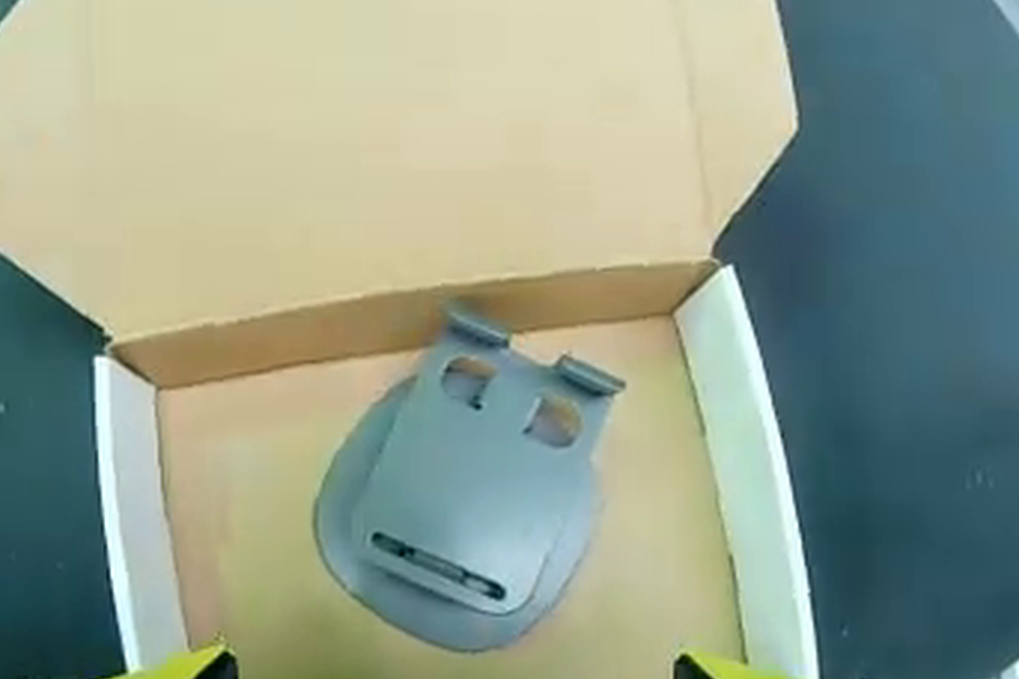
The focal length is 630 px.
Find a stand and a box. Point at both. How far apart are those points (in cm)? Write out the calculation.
Stand: pixel (460, 516), depth ≈ 17.7 cm
Box: pixel (740, 451), depth ≈ 18.5 cm
Difference in the image plane ≈ 9.0 cm
Depth difference = 18.5 − 17.7 = 0.8 cm
Total distance = √(difference in the image plane² + depth difference²) = √(9.0² + 0.8²) = 9.0 cm
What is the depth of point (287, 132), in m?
0.154
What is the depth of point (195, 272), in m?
0.159
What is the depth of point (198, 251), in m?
0.158
